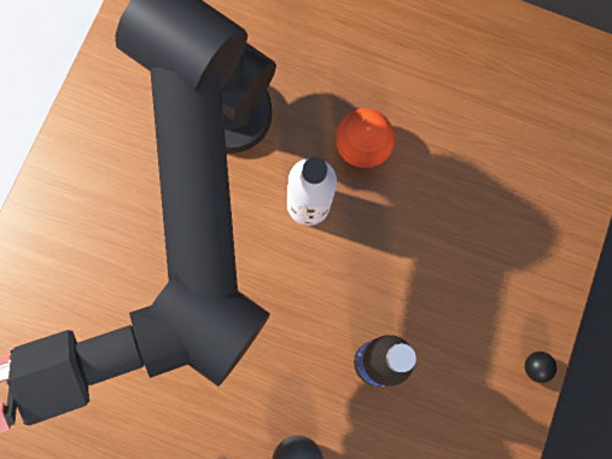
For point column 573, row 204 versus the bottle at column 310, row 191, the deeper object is point column 573, row 204.
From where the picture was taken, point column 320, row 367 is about 105.1 centimeters away.
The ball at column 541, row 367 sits 101.9 centimeters from the camera.
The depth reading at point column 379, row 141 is 104.0 centimeters.
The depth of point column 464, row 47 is 114.9 centimeters.
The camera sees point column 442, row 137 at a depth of 112.1 centimeters.
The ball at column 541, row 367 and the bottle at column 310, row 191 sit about 39.4 centimeters from each other.
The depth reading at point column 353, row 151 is 104.6 centimeters.
